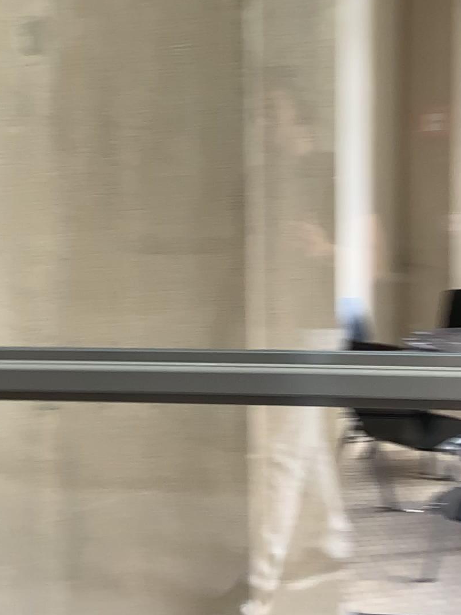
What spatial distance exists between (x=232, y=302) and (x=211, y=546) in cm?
49

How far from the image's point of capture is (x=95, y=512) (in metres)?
1.85

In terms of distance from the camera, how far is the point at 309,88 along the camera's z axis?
73.7 inches

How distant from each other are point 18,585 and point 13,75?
103 cm

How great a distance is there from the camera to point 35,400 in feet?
5.63

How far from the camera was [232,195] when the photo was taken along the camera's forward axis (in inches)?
68.5

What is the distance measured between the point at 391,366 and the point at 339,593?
2.83 feet

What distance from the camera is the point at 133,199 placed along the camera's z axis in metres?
1.75

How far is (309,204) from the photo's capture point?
74.1 inches

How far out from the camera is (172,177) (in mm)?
1742

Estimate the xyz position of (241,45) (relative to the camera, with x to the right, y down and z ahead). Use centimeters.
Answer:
(2, -50, 170)

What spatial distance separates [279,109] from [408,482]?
264cm

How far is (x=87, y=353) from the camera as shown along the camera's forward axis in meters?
1.40

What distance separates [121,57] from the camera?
1712mm

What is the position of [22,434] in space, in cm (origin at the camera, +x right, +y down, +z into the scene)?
(-42, 26, 184)

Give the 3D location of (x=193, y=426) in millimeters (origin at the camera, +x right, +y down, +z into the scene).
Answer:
(-72, 233, 1808)
